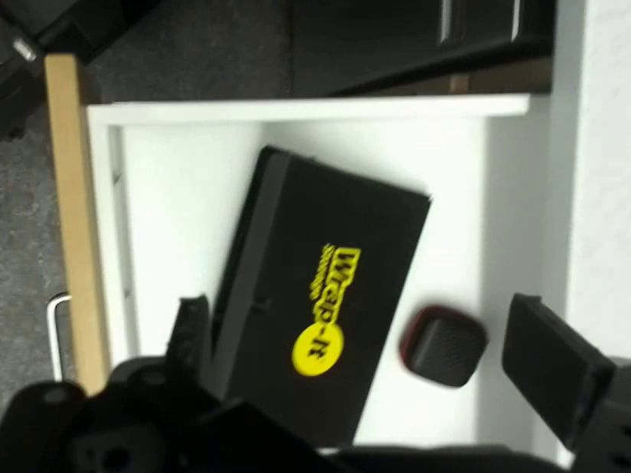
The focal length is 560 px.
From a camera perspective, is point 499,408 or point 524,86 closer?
point 524,86

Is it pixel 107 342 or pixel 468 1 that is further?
pixel 468 1

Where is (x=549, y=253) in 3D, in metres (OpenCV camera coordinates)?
(0.173, 0.013, 0.447)

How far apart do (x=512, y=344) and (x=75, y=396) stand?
118mm

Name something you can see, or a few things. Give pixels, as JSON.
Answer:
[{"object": "handle", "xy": [54, 340]}]

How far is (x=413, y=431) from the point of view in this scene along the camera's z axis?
0.579 meters

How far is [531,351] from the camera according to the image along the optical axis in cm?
15.4

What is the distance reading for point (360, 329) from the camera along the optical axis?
20.38 inches

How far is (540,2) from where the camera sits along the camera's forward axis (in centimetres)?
43.4

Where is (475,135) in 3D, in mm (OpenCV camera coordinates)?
(145, -92, 540)

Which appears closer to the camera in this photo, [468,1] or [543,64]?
[543,64]

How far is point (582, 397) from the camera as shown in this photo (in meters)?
0.133

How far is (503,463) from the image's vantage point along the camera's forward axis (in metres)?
0.097

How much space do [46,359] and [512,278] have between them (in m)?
1.019

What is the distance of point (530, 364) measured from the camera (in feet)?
0.506

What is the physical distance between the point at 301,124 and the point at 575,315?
263mm

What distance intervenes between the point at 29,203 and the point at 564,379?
1.169m

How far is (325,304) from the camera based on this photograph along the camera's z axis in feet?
1.614
